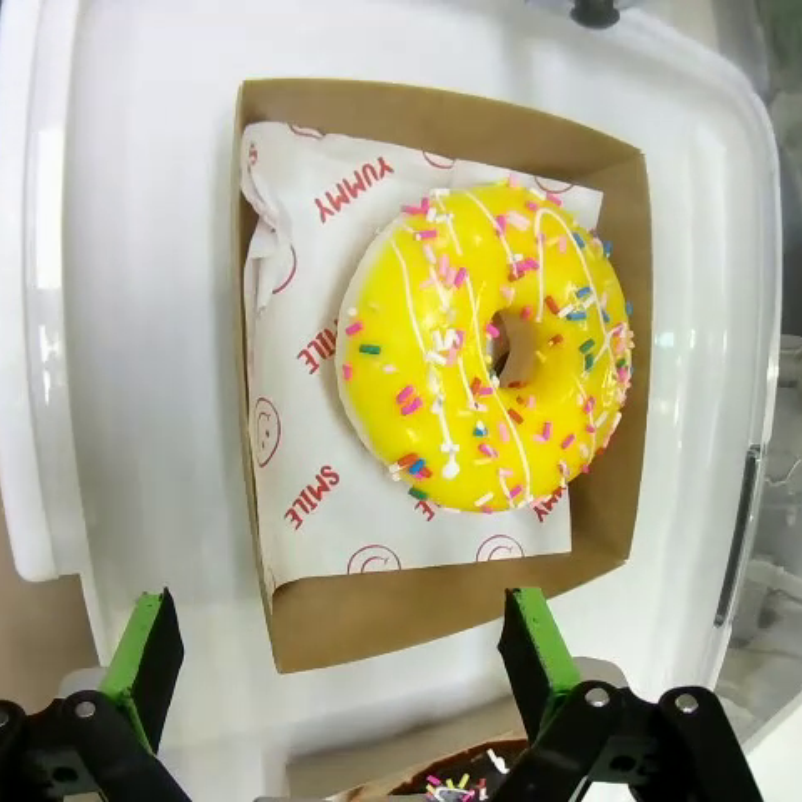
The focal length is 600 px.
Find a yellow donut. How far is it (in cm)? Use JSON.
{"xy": [482, 441], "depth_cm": 15.2}
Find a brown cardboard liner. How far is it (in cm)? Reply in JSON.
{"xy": [324, 619], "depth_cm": 16.3}
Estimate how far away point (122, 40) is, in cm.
12.8
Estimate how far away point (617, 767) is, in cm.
8.6
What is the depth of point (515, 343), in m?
0.18
